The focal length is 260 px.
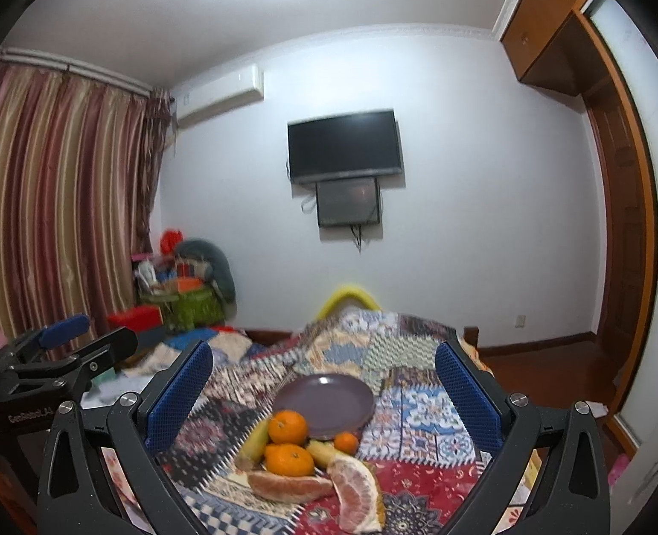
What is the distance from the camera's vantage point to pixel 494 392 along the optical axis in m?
0.072

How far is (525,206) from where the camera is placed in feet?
4.554

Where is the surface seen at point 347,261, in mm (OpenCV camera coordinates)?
(124, -36, 1729)

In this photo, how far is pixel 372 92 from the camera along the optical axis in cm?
151.0

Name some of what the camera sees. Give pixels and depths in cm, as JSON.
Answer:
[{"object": "pomelo wedge", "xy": [359, 491], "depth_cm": 22.6}, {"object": "empty purple plate", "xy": [325, 399], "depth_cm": 48.2}]

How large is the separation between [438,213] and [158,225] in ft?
7.491

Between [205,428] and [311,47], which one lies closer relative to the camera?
[205,428]

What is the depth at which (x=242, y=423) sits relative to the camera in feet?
1.297

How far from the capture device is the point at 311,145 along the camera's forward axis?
1599 mm

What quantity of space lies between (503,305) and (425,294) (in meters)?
0.595

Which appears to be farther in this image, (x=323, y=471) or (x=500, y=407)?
(x=323, y=471)

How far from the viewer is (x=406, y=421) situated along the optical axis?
0.389m

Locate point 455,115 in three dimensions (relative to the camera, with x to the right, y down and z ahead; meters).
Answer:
(0.847, -1.012, 1.409)

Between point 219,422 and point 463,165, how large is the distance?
177.9 cm

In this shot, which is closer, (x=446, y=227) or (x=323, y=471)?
(x=323, y=471)

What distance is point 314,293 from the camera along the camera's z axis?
5.942 feet

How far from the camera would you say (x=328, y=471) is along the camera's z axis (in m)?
0.268

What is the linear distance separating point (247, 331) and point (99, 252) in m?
1.320
